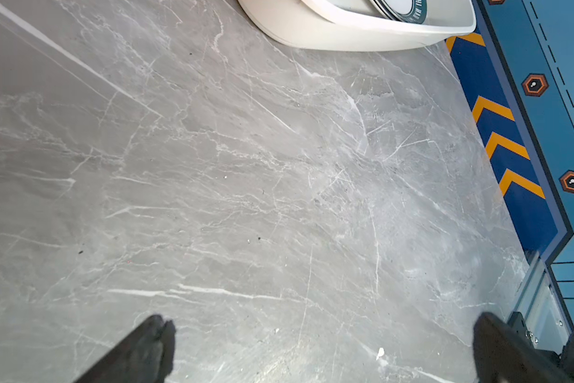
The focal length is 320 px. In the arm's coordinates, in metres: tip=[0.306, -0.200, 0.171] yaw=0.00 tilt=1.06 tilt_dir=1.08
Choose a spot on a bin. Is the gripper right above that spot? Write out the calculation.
Bin: pixel (297, 20)
Where the gripper would land: (160, 318)
Gap right in the image ≈ 0.058 m
Gap up in the image ≈ 0.227 m
Image right, in the arm's axes = (cos(yaw), sin(yaw)) = (cos(0.00), sin(0.00)) = (1.000, 0.000)
Image up, in the arm's axes = (-sin(yaw), cos(yaw)) = (0.000, 1.000)
Move = gap right * image right + gap up * image up = 0.058 * (1.000, 0.000) + 0.227 * (0.000, 1.000) = (0.058, 0.227) m
Target = tip + move = (0.306, -0.200) + (0.058, 0.227) = (0.364, 0.027) m
Distance to move = sqrt(0.058^2 + 0.227^2) = 0.234 m
Lined up (within 0.02 m)? 0.234 >= 0.02, so no
